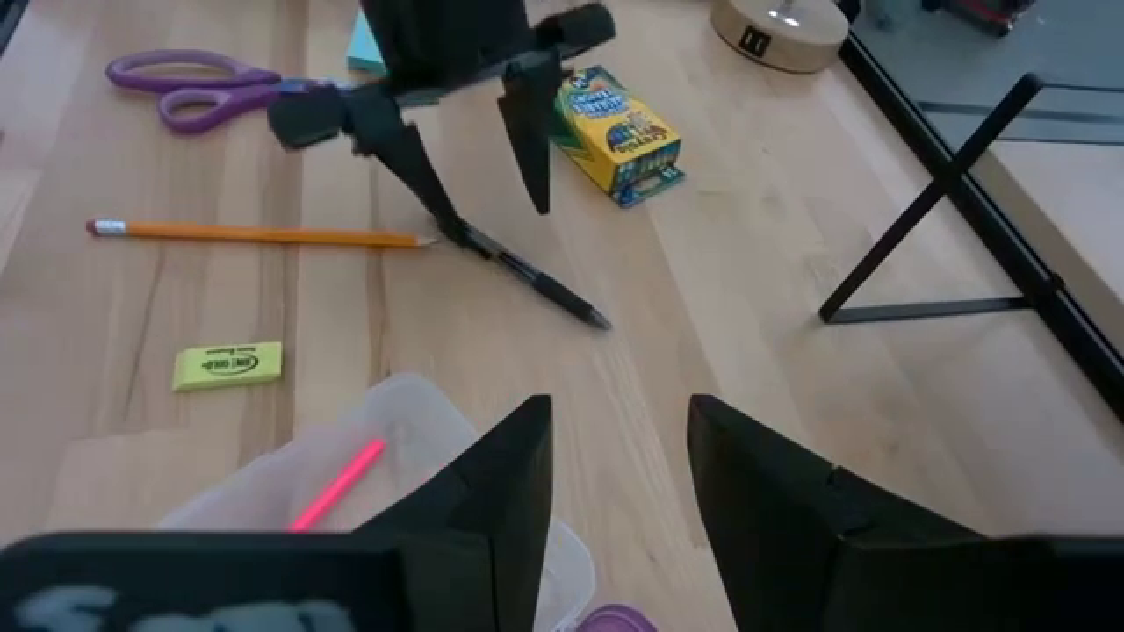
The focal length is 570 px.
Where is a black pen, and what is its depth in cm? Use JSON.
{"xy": [489, 248], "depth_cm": 35.6}
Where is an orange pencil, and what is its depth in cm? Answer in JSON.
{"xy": [102, 227], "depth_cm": 30.9}
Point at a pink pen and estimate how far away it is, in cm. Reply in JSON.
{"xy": [364, 459], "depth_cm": 27.1}
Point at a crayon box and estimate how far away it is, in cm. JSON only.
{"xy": [610, 132], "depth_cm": 40.9}
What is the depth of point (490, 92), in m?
0.45
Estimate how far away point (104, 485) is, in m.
0.24
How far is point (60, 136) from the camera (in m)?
0.34
